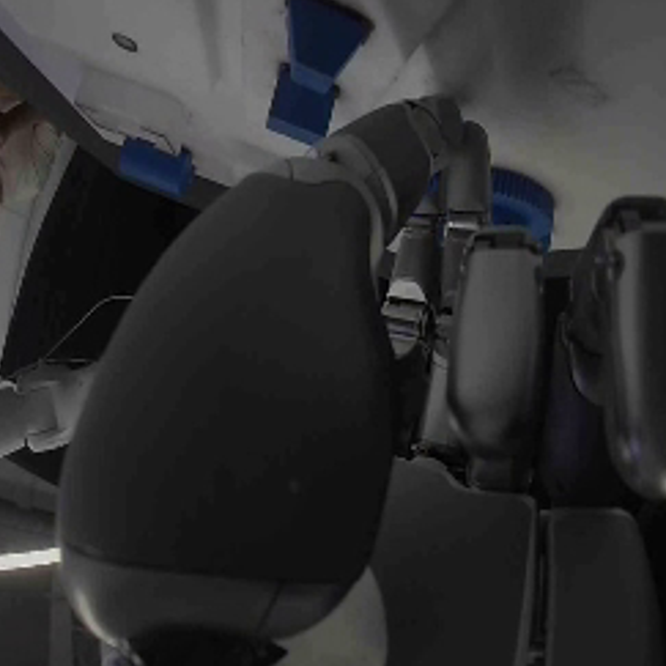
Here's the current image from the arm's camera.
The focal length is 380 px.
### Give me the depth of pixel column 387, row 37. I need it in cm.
7.7 cm.

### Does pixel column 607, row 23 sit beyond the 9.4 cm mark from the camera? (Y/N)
N.

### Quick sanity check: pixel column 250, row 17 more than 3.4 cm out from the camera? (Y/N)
Y.

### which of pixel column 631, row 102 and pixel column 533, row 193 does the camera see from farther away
Pixel column 533, row 193.

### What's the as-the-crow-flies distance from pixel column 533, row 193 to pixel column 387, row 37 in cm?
7.8 cm.

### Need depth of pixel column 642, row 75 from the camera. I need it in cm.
5.7 cm.

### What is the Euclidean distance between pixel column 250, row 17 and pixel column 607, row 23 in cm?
8.8 cm.

